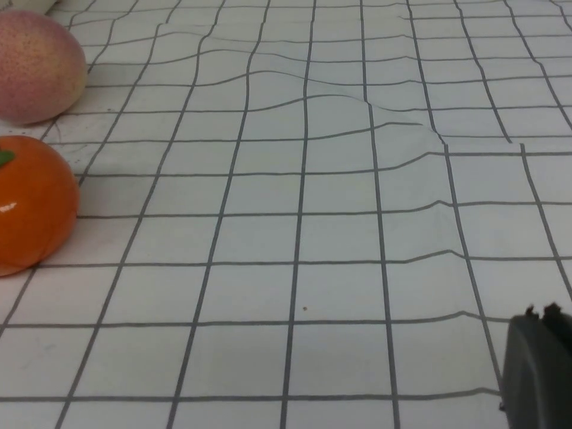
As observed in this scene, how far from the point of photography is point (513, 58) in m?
0.460

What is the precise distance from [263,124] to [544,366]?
1.116 ft

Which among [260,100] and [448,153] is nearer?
[448,153]

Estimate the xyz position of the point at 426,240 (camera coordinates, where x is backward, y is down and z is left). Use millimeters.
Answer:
(-302, 15, -80)

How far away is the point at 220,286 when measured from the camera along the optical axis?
29.2 centimetres

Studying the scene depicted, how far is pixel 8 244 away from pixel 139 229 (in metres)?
0.072

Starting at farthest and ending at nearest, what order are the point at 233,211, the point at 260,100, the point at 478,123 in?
the point at 260,100
the point at 478,123
the point at 233,211

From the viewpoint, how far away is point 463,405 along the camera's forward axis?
22.7 cm

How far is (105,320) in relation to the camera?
0.928 feet

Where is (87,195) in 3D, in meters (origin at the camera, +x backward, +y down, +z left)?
(-0.360, -0.012, 0.127)

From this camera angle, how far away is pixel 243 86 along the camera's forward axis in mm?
448

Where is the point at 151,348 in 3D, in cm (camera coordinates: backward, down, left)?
(-26.7, 6.5, 6.5)

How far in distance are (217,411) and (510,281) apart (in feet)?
0.526

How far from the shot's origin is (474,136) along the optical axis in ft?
1.241

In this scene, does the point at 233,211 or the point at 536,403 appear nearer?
the point at 536,403

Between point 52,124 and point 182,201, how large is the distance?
0.499 feet

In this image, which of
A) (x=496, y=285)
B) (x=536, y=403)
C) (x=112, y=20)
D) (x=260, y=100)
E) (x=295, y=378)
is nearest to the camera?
(x=536, y=403)

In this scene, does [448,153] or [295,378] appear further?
[448,153]

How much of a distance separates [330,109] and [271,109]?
0.046 m

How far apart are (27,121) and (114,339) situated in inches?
8.69

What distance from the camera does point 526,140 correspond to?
0.367 m

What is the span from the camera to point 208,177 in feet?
1.195

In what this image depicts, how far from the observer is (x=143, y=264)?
0.310 meters
